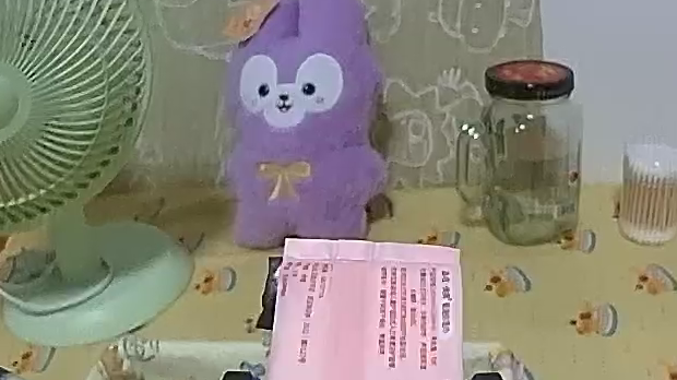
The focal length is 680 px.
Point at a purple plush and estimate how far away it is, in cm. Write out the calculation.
Location: (303, 83)
Endpoints: (231, 118), (374, 111)
Apparent span = sqrt((374 - 231)^2 + (118 - 111)^2) = 143 px
Real span: about 12.3 cm
Distance from the camera = focal length * real span / apparent span = 680 * 12.3 / 143 = 58.5 cm
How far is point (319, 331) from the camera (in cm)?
13.2
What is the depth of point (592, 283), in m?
0.49
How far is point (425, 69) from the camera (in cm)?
61.4
